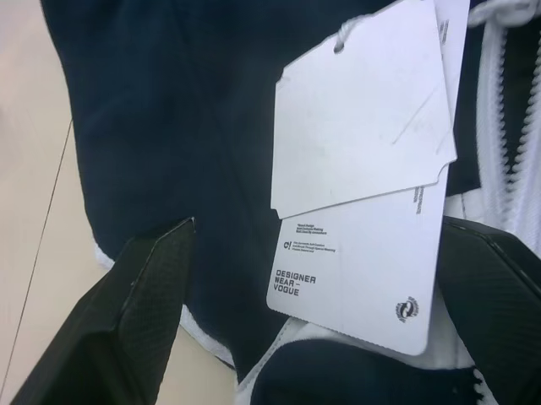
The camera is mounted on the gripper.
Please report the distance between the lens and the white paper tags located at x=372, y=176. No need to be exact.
Approximately 99 mm

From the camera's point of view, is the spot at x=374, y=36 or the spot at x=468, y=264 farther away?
The spot at x=374, y=36

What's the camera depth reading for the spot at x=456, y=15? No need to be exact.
Approximately 91 mm

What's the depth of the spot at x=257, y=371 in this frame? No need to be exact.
Approximately 105 mm

